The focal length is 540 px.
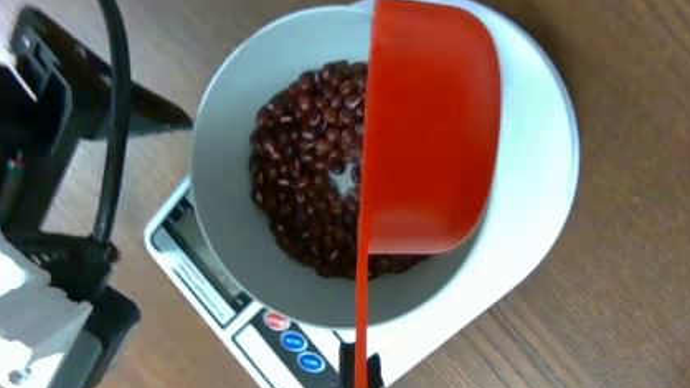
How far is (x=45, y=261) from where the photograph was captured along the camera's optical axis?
194 millimetres

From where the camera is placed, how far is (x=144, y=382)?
1.110ft

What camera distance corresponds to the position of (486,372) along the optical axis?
0.895 ft

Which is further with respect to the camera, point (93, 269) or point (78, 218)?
point (78, 218)

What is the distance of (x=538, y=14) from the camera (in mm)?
256

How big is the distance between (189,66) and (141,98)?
6.1cm

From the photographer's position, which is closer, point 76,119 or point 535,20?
point 76,119

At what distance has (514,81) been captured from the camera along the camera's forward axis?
0.733 ft

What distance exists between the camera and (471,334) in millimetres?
274

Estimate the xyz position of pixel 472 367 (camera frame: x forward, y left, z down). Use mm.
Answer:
(275, -68, 92)

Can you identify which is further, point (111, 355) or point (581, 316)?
point (581, 316)

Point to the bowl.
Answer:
[225,131]

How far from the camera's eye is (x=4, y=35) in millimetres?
351

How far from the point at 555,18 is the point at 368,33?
101 millimetres

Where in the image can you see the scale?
(230, 283)

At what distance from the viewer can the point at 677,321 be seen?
9.61 inches

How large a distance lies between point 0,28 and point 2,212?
0.203m

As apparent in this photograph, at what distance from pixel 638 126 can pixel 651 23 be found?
47mm

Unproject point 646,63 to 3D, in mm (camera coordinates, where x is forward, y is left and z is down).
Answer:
(243, -140, -61)
